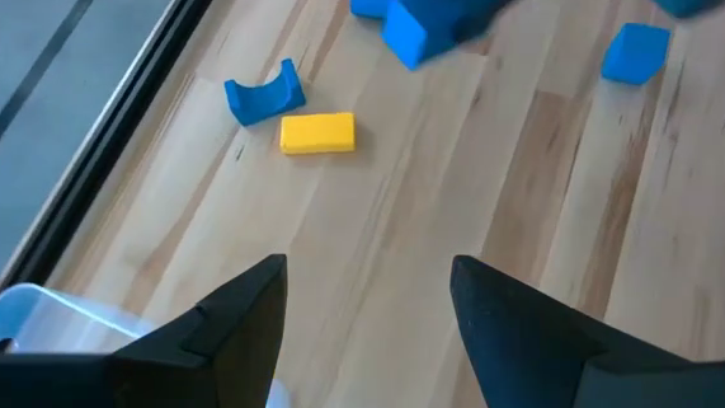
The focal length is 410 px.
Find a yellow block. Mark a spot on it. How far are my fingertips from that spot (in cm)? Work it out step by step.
Where the fingertips would meet: at (377, 276), depth ≈ 11.0 cm
Yellow block: at (320, 132), depth ≈ 33.4 cm
Ahead = object depth - fingertip depth = 33.4 - 11.0 = 22.4 cm
Right of the fingertips ≈ -2.5 cm
Down from the fingertips ≈ -7.7 cm
Distance = √(ahead² + right² + down²) = √(22.4² + (-2.5)² + (-7.7)²) = 23.8 cm
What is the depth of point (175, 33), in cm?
39.4
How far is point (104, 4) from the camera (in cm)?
169.0
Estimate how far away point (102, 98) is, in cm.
153.1
